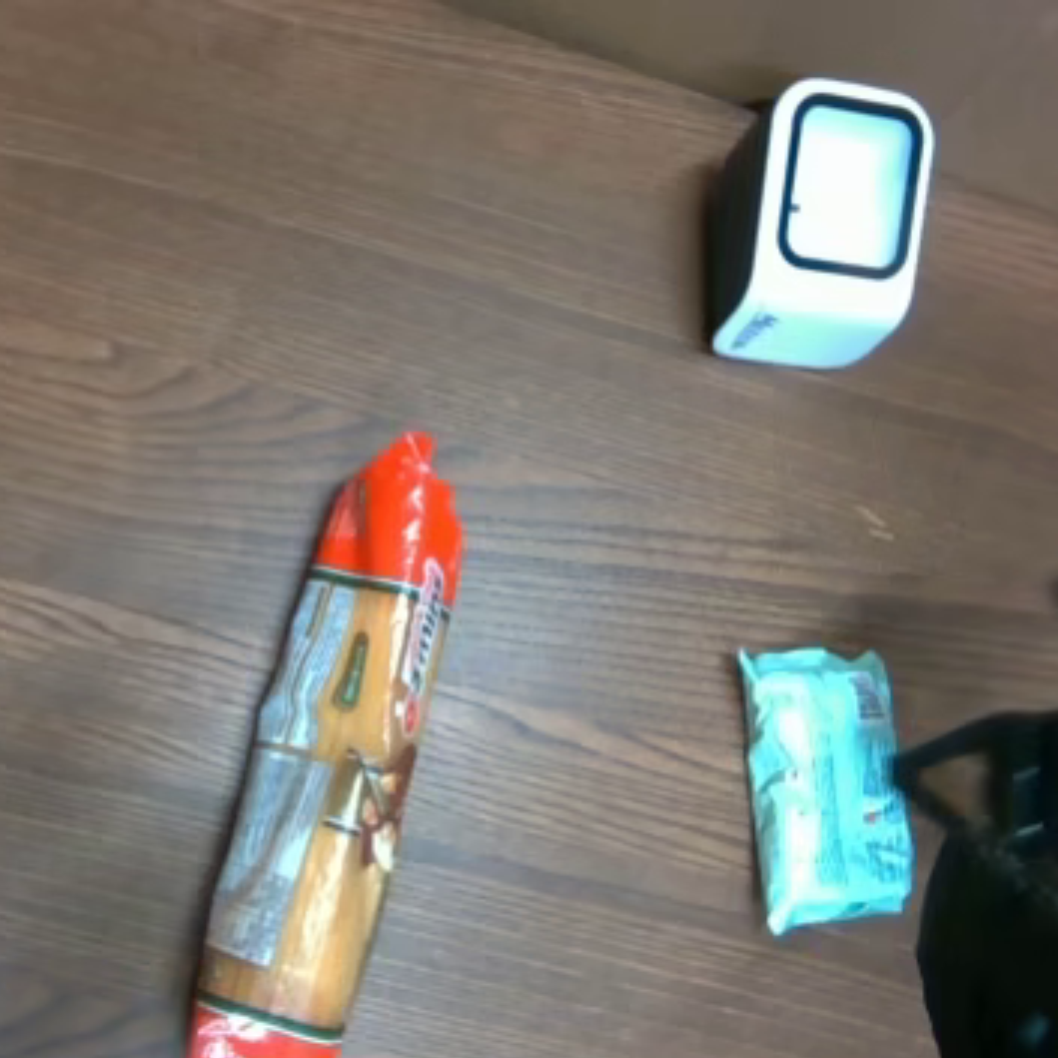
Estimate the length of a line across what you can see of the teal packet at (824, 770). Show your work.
Actual size ≈ 12.7 cm
Edge pixels: (808, 651), (844, 919)
Apparent size = √((844 - 808)² + (919 - 651)²) = 270 px
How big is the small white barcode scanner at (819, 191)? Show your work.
Actual size ≈ 13.8 cm
Edge pixels: (795, 364), (835, 82)
Apparent size = √((835 - 795)² + (364 - 82)²) = 285 px
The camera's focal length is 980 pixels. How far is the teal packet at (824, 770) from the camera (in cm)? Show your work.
Depth = focal length × actual size / apparent size = 980 × 12.7 / 270 = 46.1 cm
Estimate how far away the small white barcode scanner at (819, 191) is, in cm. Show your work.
Depth = focal length × actual size / apparent size = 980 × 13.8 / 285 = 47.5 cm
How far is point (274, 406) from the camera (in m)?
0.476
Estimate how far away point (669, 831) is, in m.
0.467
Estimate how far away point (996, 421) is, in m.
0.558
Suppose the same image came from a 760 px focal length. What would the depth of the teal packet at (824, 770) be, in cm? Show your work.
Depth = focal length × actual size / apparent size = 760 × 12.7 / 270 = 35.7 cm
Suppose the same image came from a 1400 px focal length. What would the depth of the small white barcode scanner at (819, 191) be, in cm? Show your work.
Depth = focal length × actual size / apparent size = 1400 × 13.8 / 285 = 67.8 cm
